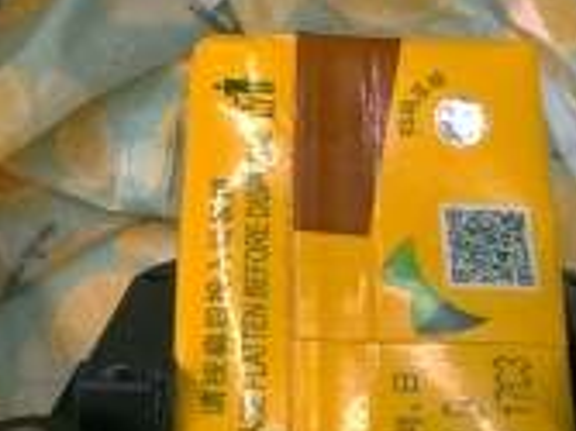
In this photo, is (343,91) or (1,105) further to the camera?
(1,105)

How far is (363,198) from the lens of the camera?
0.284 ft

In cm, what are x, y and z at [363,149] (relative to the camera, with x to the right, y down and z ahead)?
(0.9, -0.8, 8.9)

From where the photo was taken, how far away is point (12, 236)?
20.2 centimetres

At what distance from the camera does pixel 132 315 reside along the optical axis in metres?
0.087

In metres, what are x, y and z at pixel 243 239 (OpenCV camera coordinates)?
(-0.005, 0.003, 0.085)

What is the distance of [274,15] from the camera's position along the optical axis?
199 mm

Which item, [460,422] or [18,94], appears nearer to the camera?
[460,422]

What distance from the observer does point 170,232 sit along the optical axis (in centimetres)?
21.5

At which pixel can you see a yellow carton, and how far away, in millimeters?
[367, 346], 81 millimeters

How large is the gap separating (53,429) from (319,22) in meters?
0.154

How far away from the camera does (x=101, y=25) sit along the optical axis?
189 millimetres

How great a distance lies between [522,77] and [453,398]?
40mm

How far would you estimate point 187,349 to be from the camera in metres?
0.081

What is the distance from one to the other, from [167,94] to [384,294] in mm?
134

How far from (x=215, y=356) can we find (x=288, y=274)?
1.2 centimetres

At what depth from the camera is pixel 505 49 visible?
0.306 ft
